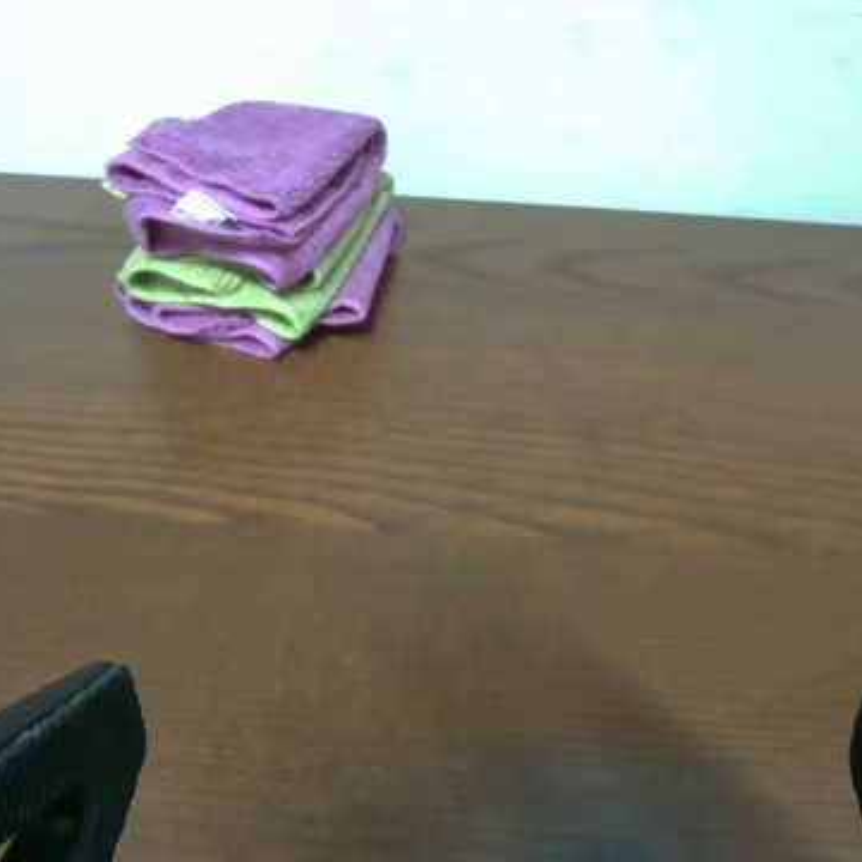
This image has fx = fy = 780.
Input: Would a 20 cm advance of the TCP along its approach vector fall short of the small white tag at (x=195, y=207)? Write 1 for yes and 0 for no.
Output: 1
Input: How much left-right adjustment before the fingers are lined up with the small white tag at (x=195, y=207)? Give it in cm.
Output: 14.1 cm to the left
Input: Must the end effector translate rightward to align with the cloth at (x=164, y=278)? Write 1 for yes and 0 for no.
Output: 0
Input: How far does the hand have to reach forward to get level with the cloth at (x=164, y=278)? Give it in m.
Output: 0.336 m
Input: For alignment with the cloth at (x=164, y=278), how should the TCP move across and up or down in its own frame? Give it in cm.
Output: 17.5 cm to the left, 3.6 cm down
